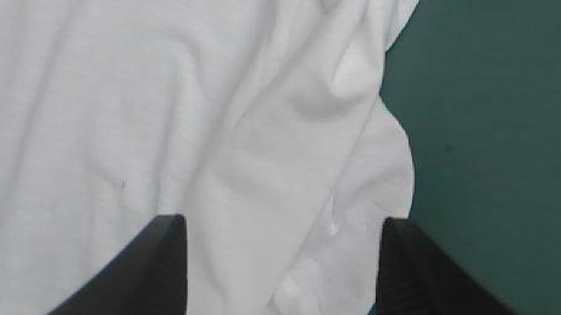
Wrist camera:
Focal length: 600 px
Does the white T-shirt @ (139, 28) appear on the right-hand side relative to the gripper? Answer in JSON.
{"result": false}

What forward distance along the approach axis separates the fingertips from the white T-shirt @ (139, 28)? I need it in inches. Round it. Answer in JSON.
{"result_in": 9}

